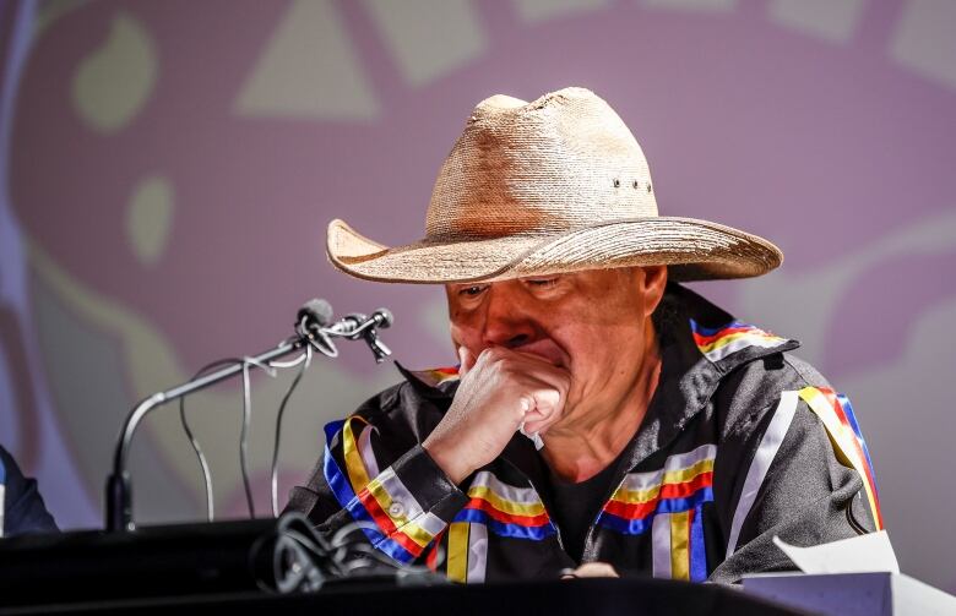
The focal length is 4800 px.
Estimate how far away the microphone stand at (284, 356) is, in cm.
333.1
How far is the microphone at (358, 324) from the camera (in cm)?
349.9
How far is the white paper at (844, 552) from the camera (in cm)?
341.0
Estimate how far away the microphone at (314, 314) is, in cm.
345.6
